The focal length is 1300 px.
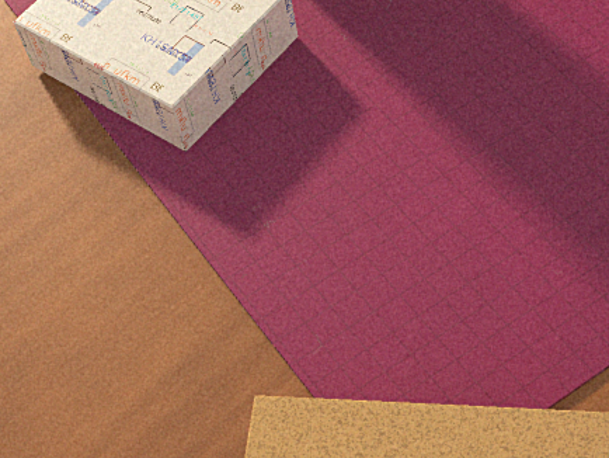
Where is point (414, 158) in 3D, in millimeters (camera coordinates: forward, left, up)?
(517, -44, 28)

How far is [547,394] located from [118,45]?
8.81 inches

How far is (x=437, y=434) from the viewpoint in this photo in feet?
1.35

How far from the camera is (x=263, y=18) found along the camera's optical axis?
1.753ft

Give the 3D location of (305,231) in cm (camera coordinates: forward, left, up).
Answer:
(50.3, 0.0, -0.1)

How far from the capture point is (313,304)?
19.04 inches

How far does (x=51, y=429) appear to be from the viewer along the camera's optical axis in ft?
1.54

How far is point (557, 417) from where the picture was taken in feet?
1.35

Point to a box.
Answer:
(159, 31)

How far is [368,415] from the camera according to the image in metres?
0.42

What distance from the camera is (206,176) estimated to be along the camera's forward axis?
20.67 inches

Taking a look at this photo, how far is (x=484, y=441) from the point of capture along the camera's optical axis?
1.341 ft

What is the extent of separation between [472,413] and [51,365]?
0.16 m
